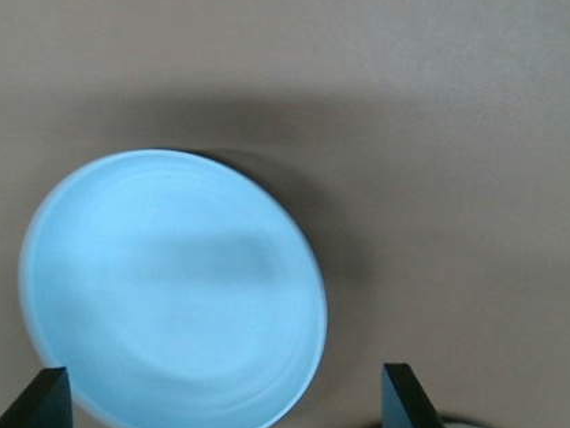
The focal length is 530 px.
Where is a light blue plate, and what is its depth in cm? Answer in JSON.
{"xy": [171, 282], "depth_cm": 35.0}
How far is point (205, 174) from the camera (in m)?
0.33
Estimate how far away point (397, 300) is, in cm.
33.0
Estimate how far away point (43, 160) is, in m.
0.35
